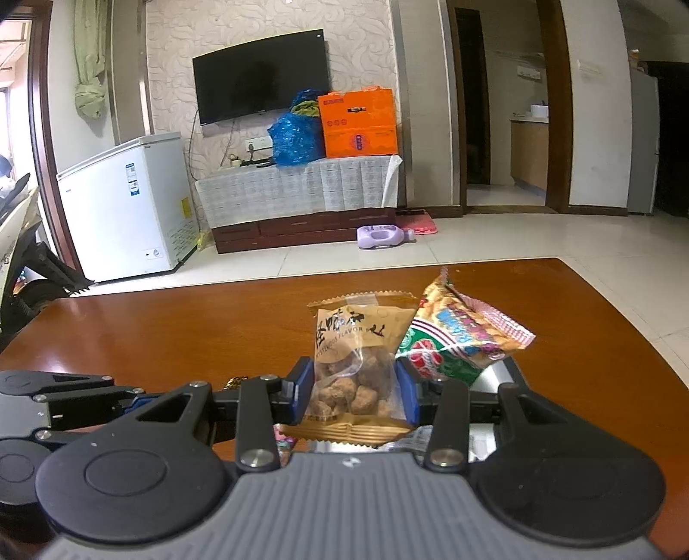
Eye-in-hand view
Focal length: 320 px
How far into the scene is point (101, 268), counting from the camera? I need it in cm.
Estimated at 180.4cm.
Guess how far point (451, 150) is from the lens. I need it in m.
Roughly 2.006m.
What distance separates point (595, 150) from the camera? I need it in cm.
I'd estimate 196.9cm.
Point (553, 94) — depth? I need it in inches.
Around 74.8in.
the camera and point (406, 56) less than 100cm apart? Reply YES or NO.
NO.
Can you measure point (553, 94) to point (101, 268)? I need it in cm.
Straight line: 382.4cm.
